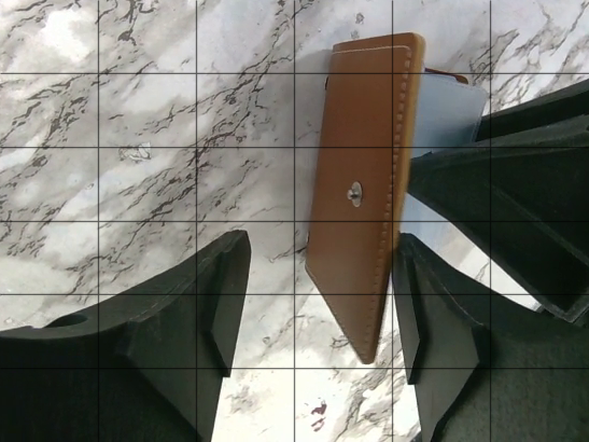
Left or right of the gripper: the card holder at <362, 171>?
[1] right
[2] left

[1]

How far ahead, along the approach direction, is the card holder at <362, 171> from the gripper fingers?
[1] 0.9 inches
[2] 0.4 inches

[1]

